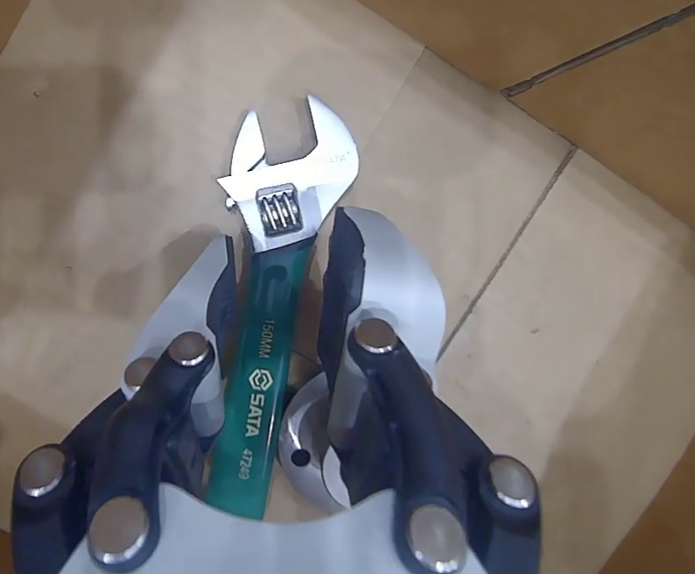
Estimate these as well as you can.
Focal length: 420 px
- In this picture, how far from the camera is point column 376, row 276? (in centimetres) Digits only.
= 10.1
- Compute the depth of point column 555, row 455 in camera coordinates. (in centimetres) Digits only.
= 17.0
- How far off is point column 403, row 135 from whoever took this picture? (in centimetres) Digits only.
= 13.6
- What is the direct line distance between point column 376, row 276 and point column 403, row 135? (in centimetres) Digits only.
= 6.0
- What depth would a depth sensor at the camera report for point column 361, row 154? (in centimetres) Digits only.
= 13.5
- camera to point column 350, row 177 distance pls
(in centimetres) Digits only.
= 13.0
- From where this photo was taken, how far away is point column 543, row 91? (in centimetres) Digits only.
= 12.9
